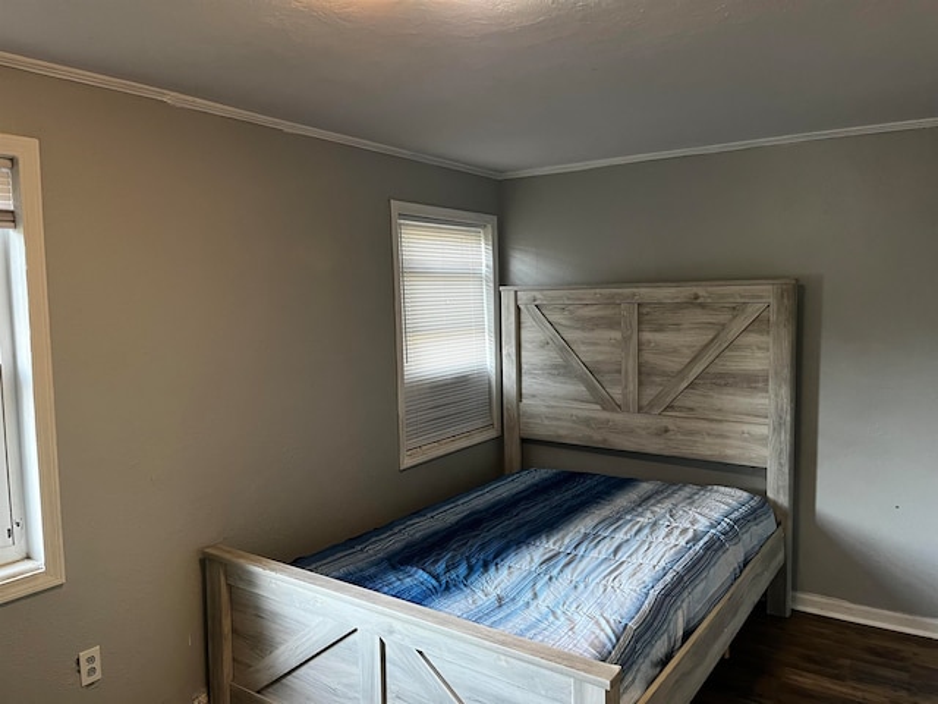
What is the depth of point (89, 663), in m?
2.38
